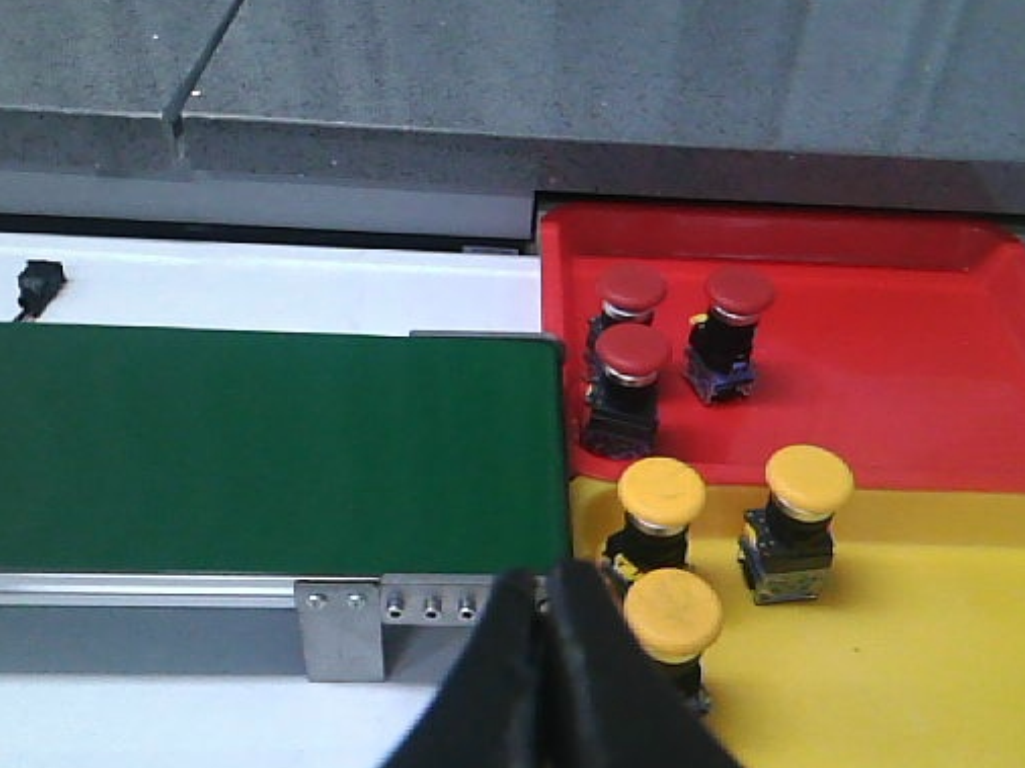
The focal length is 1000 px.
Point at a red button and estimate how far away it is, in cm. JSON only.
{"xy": [631, 349], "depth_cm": 49.5}
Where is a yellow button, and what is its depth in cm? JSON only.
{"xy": [671, 606], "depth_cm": 38.3}
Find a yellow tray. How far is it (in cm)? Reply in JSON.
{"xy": [977, 710], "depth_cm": 44.0}
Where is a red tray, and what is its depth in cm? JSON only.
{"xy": [918, 349], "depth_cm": 62.5}
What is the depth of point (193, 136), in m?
0.61
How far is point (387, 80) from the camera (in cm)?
65.7
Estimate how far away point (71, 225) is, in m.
0.67
